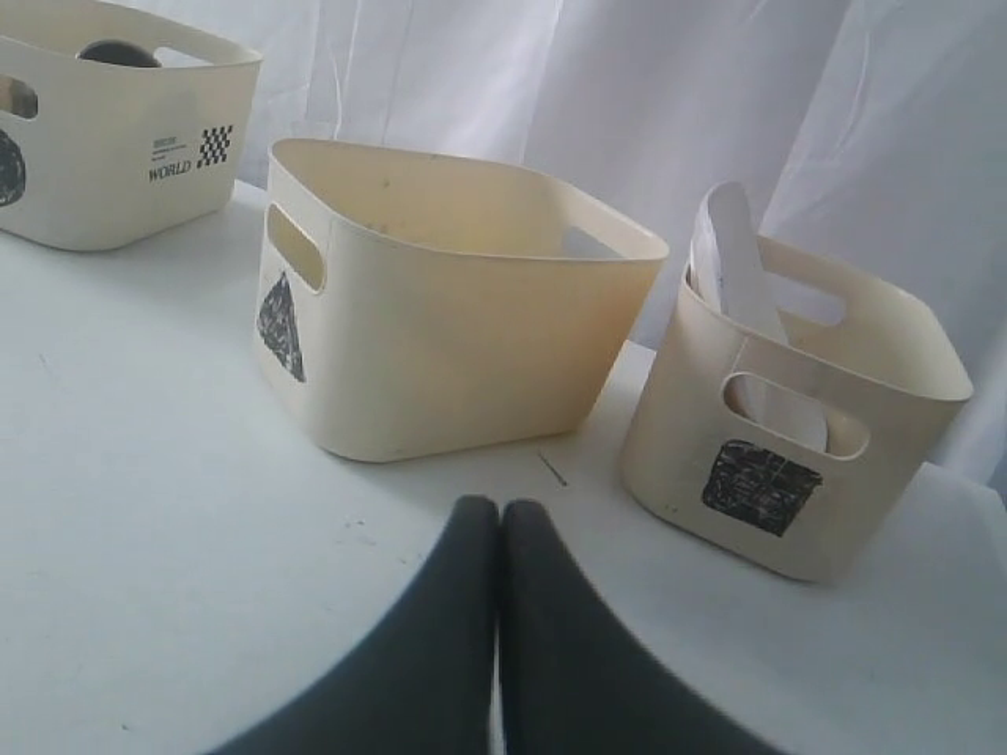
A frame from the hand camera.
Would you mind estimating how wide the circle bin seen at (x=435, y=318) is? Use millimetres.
246 millimetres.
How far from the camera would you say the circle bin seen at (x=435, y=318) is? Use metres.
0.429 metres.
